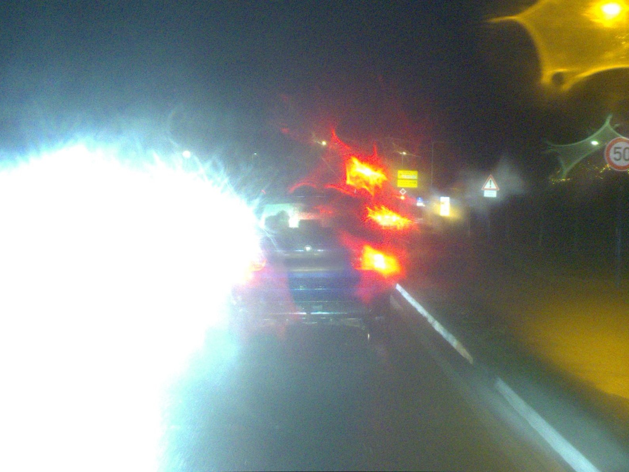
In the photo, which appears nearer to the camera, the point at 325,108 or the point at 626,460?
the point at 626,460

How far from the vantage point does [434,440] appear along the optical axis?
895 cm

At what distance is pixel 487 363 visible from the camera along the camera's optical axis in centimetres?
1215

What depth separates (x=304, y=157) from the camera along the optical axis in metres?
13.7

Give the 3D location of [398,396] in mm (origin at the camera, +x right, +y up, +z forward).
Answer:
(686, -1309, 11060)

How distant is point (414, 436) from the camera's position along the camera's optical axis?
29.9 feet

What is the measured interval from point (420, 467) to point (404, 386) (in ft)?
12.2

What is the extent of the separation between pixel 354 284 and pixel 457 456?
5378 mm

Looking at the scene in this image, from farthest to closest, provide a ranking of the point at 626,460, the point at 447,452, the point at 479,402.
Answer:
the point at 479,402 → the point at 447,452 → the point at 626,460

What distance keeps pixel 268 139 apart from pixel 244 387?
303 centimetres

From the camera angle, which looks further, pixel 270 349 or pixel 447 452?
pixel 270 349

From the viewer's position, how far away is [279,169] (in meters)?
13.7

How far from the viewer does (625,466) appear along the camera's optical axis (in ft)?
24.3

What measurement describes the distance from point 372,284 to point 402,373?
1.21 m

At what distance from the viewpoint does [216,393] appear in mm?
11356

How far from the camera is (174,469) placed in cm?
794

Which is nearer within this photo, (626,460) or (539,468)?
(626,460)

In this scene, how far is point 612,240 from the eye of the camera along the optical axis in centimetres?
2368

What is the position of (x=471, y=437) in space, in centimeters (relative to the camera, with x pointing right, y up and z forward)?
(107, -136, 915)

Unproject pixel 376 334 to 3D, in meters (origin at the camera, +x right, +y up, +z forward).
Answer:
(0.64, -1.00, 13.82)

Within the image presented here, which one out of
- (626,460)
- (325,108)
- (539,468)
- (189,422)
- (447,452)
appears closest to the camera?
(626,460)

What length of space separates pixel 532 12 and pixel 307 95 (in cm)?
1098

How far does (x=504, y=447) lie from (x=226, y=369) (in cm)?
506
